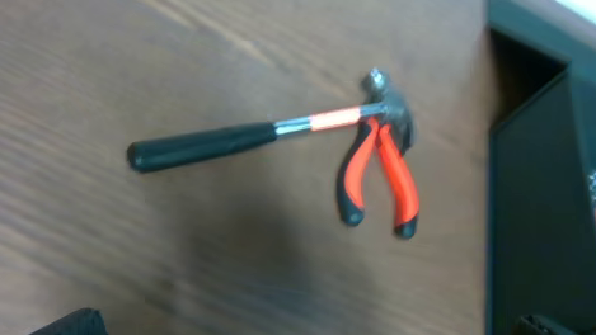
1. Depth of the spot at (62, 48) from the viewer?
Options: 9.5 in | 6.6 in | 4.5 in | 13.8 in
9.5 in
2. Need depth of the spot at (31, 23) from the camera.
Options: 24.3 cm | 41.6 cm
24.3 cm
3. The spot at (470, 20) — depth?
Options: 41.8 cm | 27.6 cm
41.8 cm
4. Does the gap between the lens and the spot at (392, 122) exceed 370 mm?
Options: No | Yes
No
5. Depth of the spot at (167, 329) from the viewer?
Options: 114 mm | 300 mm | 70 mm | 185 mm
185 mm
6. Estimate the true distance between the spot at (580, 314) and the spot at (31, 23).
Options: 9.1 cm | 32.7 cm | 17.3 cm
32.7 cm
